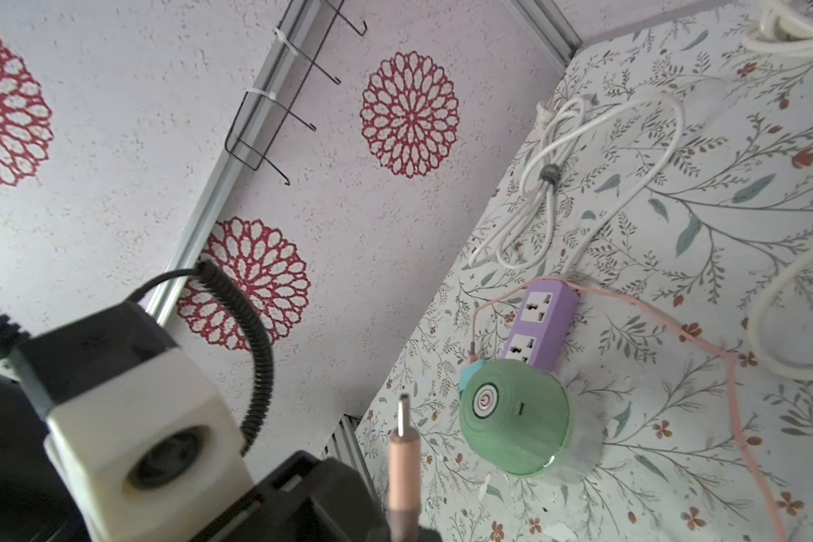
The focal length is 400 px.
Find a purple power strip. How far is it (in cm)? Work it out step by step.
Position in the image: (545, 313)
Edges: (517, 314), (567, 332)
Apparent size = sqrt((567 - 517)**2 + (332 - 314)**2) = 53 px
Real size ~ 5.6 cm
Depth = focal length * real size / apparent size = 400 * 5.6 / 53 = 42.3 cm
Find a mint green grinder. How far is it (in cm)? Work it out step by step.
Position in the image: (521, 424)
Edges: (459, 411), (579, 425)
Apparent size = sqrt((579 - 459)**2 + (425 - 411)**2) = 121 px
Real size ~ 9.7 cm
Depth = focal length * real size / apparent size = 400 * 9.7 / 121 = 32.1 cm
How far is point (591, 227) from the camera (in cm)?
46.3
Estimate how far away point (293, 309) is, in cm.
68.9
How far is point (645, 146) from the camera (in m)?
0.45
